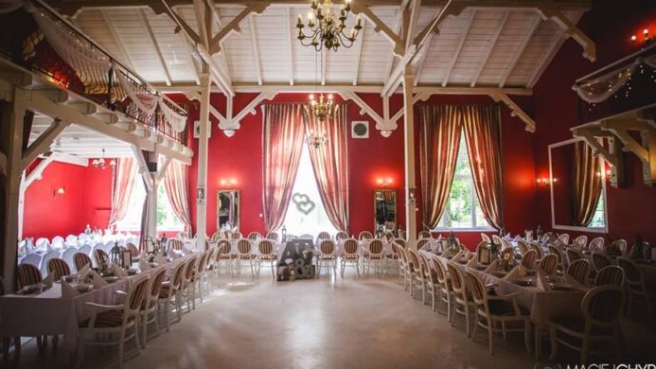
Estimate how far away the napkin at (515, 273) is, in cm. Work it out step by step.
Edges: (504, 280), (521, 265)
True size ≈ 31.2 cm
Size in pixels = √((521 - 504)² + (280 - 265)²) = 23 px
Focal length ≈ 340 px
Distance from the camera = focal length · true size / size in pixels = 340 · 31.2 / 23 = 461.2 cm
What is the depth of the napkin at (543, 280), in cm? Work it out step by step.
Edges: (537, 267), (549, 291)
True size ≈ 31.6 cm
Size in pixels = √((549 - 537)² + (291 - 267)²) = 27 px
Distance from the camera = focal length · true size / size in pixels = 340 · 31.6 / 27 = 397.9 cm
